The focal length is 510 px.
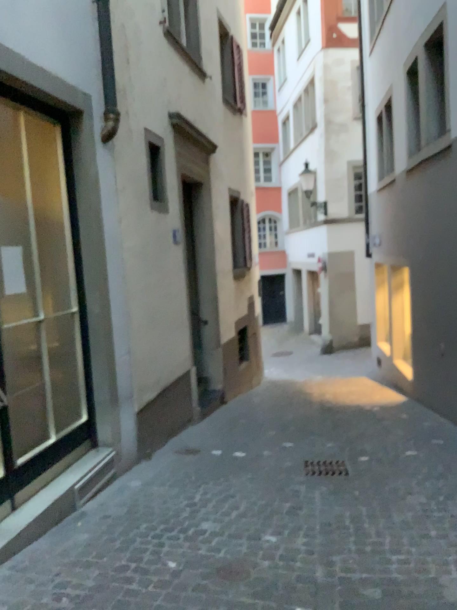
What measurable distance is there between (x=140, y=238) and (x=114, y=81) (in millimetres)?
1330

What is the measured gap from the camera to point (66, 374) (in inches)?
148

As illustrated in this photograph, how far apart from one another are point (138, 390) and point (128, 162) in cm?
202

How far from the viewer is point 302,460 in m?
4.43

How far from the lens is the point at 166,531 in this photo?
3.06 m

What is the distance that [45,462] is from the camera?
11.0ft

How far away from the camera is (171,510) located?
337cm

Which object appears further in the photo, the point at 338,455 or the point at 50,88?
the point at 338,455

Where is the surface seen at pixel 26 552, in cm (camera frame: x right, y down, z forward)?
(-109, 138, 278)

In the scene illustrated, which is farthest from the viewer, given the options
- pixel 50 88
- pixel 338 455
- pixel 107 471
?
pixel 338 455

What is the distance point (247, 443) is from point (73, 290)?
2.20 metres

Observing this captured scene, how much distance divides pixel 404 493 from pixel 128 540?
6.34 feet

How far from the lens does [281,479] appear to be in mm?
3971

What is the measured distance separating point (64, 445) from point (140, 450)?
972mm

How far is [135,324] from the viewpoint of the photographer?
445cm

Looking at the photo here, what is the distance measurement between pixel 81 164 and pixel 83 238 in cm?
55

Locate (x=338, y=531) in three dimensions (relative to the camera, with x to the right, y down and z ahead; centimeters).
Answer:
(66, 138, 305)

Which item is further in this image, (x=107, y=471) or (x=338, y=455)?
(x=338, y=455)

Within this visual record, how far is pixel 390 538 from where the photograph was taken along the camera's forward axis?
293 centimetres

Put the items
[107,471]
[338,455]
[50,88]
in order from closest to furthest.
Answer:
[50,88] → [107,471] → [338,455]

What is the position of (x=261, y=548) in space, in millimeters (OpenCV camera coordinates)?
(192, 1394, 2863)

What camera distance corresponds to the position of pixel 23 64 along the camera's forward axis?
3000 millimetres
